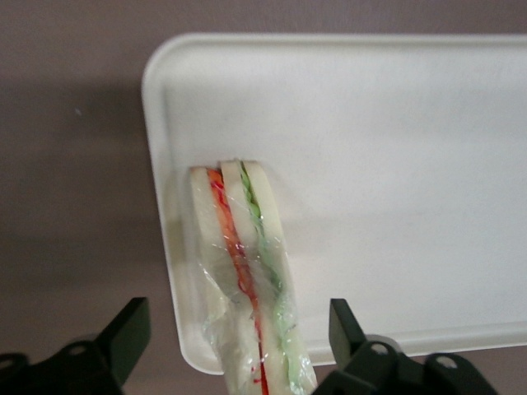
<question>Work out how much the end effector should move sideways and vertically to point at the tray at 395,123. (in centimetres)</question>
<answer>10.2 right and 9.5 up</answer>
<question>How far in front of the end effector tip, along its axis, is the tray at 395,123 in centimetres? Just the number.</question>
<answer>7.1</answer>
